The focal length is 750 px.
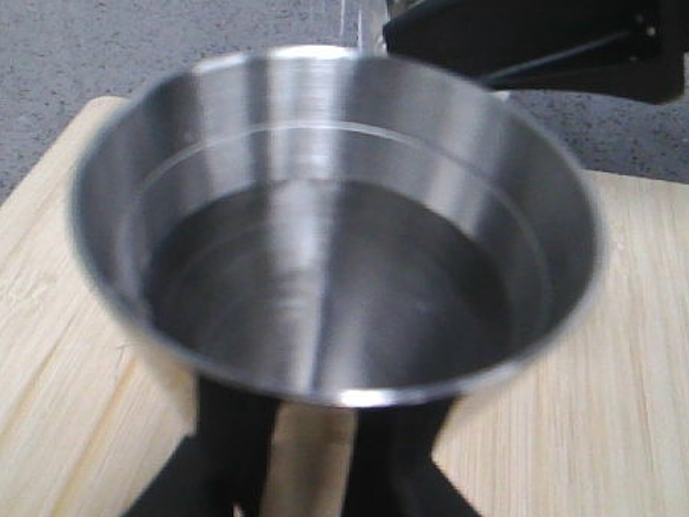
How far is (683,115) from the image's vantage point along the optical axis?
37.0 cm

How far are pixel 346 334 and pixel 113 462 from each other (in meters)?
0.126

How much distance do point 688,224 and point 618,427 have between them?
101mm

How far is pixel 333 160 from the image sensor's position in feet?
0.288

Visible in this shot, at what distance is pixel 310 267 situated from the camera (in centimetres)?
9.0

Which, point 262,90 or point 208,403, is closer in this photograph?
point 208,403

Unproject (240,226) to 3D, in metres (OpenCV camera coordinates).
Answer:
(-0.012, -0.004, 0.087)

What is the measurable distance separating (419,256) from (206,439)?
0.033m

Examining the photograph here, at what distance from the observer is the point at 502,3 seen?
0.192 meters

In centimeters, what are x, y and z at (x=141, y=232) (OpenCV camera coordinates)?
(-2.1, -0.3, 7.7)

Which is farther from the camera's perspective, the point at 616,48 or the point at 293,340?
the point at 616,48

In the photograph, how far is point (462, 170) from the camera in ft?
0.276

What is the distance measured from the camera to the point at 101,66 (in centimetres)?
36.9

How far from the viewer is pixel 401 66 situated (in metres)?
0.082

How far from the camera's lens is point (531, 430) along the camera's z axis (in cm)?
21.1

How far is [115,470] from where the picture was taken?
19.1 centimetres

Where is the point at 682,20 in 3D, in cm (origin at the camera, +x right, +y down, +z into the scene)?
(8.1, -5.7, 18.7)

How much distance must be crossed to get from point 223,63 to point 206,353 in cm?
3.2

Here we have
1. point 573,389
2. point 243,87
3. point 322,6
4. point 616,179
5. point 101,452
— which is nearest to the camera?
point 243,87

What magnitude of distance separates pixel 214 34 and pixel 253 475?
362 millimetres

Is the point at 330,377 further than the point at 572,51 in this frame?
No

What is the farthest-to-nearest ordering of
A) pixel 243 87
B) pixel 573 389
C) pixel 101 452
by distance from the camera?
pixel 573 389
pixel 101 452
pixel 243 87

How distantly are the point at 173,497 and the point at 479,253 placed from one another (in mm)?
44
